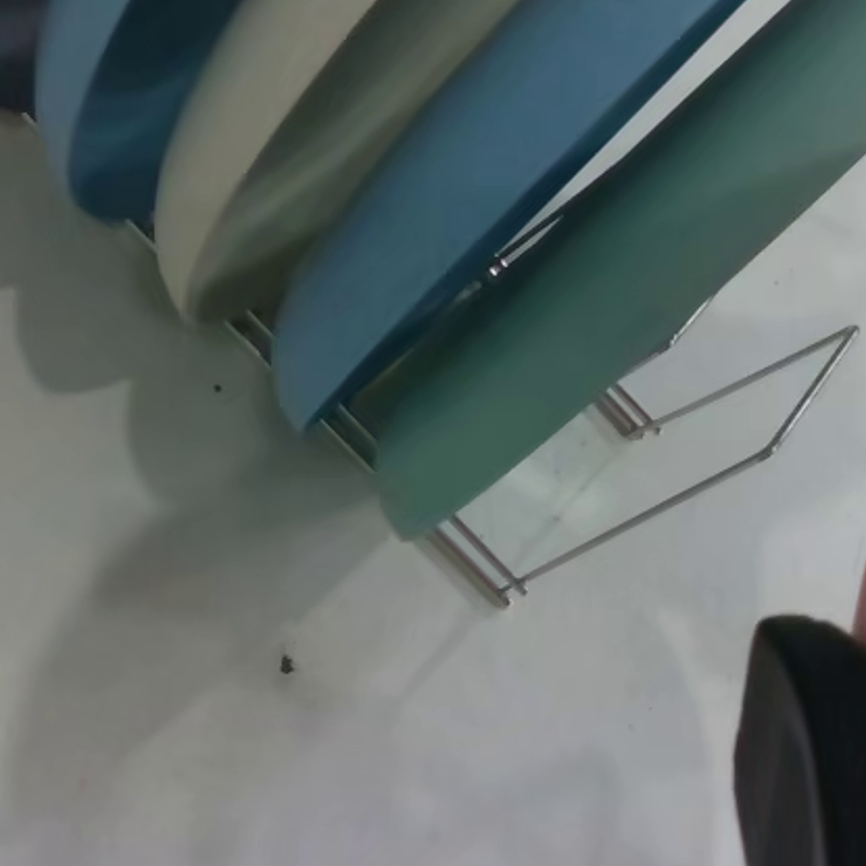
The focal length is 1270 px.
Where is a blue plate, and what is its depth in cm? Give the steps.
Position in the image: (627, 9)
Edge pixels: (464, 72), (570, 175)
Apparent span = √((570 − 464)² + (175 − 72)²) = 148 px
True span ≈ 2.6 cm
Distance from the camera = focal length × true span / apparent span = 1270 × 2.6 / 148 = 22.3 cm
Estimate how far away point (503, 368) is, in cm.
24.9
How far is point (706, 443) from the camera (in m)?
0.42
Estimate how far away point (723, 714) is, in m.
0.38
